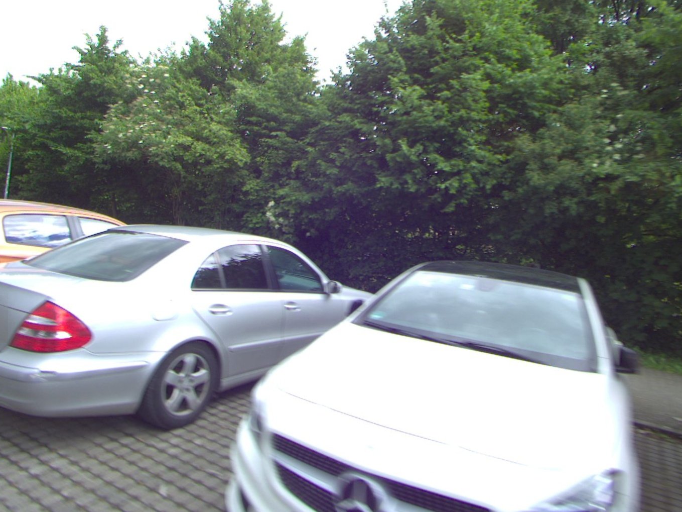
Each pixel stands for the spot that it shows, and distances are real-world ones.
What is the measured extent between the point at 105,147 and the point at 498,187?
35.5ft

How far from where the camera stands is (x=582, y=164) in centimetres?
951

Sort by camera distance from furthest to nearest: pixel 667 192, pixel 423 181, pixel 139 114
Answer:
pixel 139 114 → pixel 423 181 → pixel 667 192

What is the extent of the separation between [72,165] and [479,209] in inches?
505

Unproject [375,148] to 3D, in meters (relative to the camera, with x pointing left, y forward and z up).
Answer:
(-0.78, 11.20, 2.34)

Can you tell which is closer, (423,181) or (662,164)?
(662,164)

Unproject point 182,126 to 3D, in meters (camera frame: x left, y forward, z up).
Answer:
(4.48, 13.98, 3.53)

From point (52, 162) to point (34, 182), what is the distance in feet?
6.16

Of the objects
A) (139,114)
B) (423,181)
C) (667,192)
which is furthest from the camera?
(139,114)

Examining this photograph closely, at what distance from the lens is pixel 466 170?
9824 mm

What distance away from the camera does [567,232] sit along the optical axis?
11058mm

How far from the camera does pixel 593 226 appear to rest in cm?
963

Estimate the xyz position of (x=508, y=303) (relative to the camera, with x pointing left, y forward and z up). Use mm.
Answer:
(-1587, 4715, -433)

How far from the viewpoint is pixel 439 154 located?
34.0ft

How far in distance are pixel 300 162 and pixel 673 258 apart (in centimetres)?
803

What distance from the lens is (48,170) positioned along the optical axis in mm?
18511

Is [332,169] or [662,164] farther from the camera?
[332,169]

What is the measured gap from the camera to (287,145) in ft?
42.6

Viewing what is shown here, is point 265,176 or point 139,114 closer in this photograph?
point 265,176

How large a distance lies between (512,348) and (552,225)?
6.19 metres

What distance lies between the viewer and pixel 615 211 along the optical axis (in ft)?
31.6

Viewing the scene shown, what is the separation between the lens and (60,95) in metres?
17.3

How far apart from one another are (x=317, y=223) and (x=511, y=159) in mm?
4680
